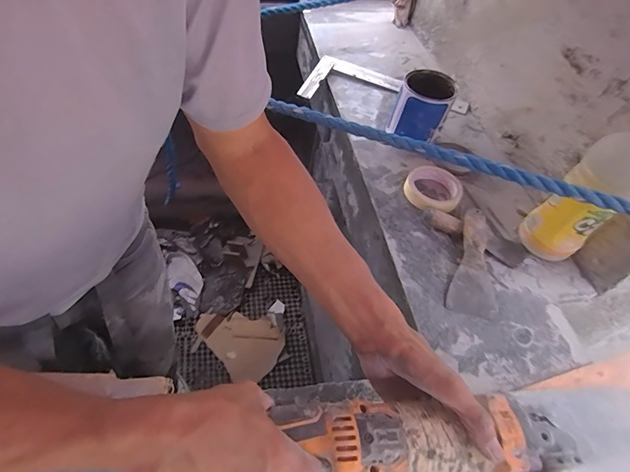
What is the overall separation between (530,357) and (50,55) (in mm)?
643

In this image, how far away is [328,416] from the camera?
0.376 metres

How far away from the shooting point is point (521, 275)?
2.203 ft

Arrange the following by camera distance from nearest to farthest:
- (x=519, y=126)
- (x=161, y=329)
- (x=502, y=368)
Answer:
1. (x=502, y=368)
2. (x=161, y=329)
3. (x=519, y=126)

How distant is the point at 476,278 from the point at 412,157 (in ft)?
0.908

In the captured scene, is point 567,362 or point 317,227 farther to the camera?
point 567,362

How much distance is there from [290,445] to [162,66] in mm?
314

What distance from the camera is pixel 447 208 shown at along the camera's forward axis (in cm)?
72.2

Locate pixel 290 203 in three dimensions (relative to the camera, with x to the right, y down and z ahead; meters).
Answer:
(-0.027, -0.034, 0.386)

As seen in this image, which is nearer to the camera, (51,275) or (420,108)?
(51,275)

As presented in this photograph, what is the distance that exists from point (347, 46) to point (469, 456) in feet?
3.315

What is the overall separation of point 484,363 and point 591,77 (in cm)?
47.0

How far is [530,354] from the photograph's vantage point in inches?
23.39

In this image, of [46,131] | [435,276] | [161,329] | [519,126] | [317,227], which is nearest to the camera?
[46,131]

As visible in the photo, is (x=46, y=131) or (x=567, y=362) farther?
(x=567, y=362)

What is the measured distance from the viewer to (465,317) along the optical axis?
0.610 meters

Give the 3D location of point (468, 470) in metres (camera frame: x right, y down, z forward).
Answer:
(0.132, 0.207, 0.389)

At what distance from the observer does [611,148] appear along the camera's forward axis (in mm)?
562

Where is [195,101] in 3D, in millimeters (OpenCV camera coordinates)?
(-93, -104, 285)

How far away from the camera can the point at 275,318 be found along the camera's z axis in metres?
1.803

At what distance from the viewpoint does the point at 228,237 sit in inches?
78.13

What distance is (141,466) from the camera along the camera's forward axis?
28.4 centimetres

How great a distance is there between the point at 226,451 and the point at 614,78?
708mm
